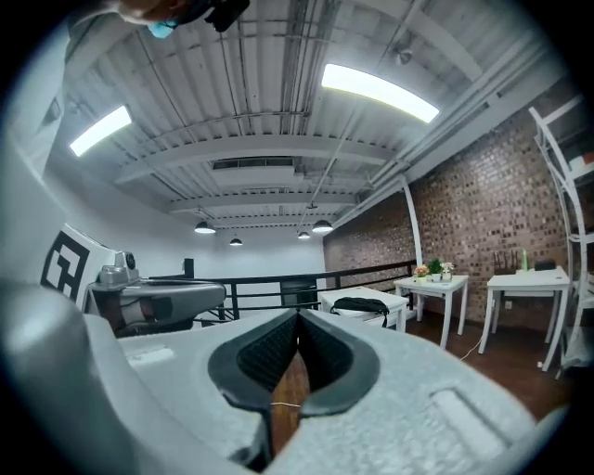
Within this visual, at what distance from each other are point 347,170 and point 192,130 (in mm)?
2881

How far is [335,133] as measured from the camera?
5.922ft

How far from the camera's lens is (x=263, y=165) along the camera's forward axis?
210.3 cm

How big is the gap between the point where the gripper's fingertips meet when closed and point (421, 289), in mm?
1874

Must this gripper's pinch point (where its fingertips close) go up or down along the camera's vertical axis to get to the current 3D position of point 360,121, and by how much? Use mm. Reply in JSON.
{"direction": "up", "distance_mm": 1710}

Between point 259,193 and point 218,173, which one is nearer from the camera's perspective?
point 218,173

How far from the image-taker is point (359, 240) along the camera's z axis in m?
4.059

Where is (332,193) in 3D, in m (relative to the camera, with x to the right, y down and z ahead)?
(0.968, -1.286, 3.855)

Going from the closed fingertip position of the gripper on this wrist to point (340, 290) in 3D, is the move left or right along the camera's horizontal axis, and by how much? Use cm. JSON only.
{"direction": "right", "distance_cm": 50.8}

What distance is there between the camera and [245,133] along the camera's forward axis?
1700 millimetres

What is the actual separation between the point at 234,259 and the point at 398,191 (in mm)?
5693

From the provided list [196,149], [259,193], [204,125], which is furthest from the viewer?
[259,193]

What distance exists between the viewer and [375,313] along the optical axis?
90.5cm

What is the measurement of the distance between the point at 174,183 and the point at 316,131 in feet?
10.626

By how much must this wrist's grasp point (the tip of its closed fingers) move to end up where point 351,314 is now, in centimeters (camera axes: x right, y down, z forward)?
(38.7, 49.7, 80.5)

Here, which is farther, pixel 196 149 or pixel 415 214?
pixel 415 214

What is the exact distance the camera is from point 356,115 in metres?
1.325

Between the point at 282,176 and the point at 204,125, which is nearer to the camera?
the point at 204,125

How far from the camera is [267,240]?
553.2cm

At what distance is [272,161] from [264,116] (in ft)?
2.436

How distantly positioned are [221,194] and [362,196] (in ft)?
12.999

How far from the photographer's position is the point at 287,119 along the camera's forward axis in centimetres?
155.7

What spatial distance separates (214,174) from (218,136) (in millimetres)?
638

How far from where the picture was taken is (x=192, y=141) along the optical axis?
5.204 feet

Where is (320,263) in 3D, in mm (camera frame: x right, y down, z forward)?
(904, 1029, 5733)

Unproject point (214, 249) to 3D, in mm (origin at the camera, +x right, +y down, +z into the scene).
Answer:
(-3418, 440, 5209)

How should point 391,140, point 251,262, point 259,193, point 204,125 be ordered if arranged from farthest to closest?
point 251,262 → point 259,193 → point 391,140 → point 204,125
